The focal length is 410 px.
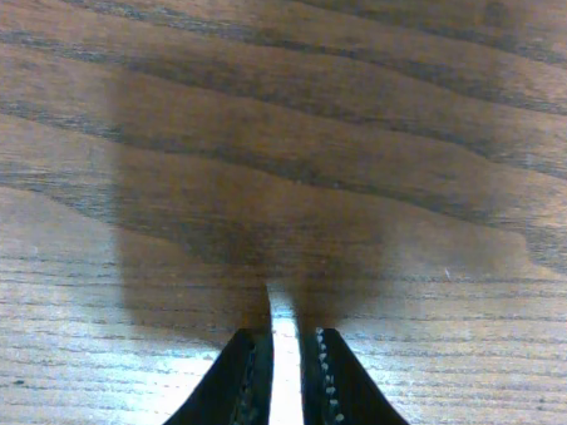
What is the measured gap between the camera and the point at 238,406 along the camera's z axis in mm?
70

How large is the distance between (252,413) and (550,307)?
0.254ft

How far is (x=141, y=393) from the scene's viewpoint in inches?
3.96

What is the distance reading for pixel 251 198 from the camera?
0.089 metres

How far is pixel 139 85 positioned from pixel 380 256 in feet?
0.210

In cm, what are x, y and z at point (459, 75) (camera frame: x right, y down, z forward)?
(3.7, -2.9, 8.5)

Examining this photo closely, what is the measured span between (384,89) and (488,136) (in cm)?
2.6

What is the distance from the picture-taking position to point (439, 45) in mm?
83

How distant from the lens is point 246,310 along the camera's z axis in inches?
3.79

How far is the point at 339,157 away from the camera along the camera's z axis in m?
0.088

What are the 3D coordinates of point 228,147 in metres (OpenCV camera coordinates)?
(-0.012, -0.014, 0.086)

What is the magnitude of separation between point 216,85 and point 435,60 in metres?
0.046

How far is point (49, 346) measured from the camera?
0.096 meters

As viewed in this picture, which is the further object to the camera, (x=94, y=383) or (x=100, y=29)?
(x=94, y=383)

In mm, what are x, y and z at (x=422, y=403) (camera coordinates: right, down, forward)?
(36, 50, 106)

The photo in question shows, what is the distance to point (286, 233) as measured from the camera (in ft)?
0.302

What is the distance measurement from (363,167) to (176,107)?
1.63 inches

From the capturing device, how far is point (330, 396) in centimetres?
7.4

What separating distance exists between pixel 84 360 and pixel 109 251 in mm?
29
